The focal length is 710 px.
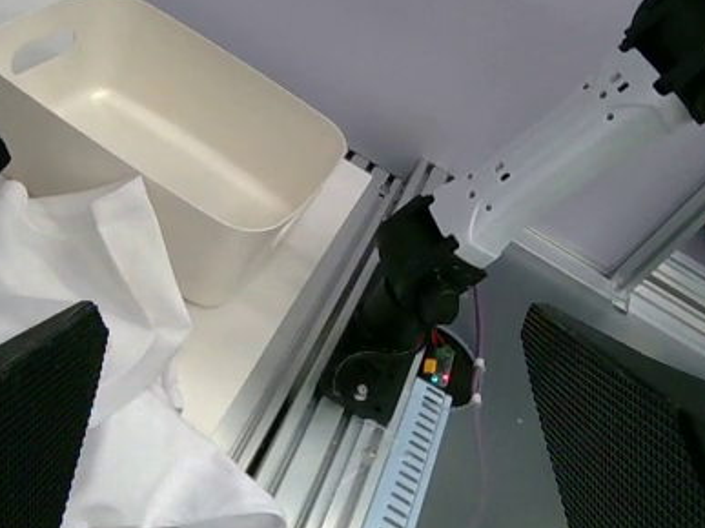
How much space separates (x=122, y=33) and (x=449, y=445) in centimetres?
51.0

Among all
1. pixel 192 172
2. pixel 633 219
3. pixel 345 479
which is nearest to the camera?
pixel 345 479

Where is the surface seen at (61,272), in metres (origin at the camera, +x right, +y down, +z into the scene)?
(-0.214, 0.006, 0.513)

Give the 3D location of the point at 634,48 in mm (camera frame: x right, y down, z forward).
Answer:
(194, -149, 488)

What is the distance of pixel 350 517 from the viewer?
551mm

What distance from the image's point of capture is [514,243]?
0.887 metres

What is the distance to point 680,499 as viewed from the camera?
9.0 cm

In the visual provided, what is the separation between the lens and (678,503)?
0.298ft

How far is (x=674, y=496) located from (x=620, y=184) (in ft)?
2.663

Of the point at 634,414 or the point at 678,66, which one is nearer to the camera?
the point at 634,414

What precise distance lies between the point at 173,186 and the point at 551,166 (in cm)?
37.1

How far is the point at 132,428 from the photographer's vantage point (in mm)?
463

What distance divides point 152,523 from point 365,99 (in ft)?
1.967

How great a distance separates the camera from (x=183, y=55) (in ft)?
2.291

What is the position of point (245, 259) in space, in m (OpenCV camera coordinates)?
(-0.088, -0.004, 0.575)

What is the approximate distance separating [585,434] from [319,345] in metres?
0.539

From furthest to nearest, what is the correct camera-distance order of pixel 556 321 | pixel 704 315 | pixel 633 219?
pixel 704 315 > pixel 633 219 > pixel 556 321

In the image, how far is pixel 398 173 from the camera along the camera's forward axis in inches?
37.06

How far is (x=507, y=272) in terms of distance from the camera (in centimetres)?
84.3

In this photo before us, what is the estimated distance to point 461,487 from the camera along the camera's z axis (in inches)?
24.15

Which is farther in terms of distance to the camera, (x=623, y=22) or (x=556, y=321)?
(x=623, y=22)

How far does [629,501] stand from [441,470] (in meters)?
0.532

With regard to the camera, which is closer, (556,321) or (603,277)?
(556,321)
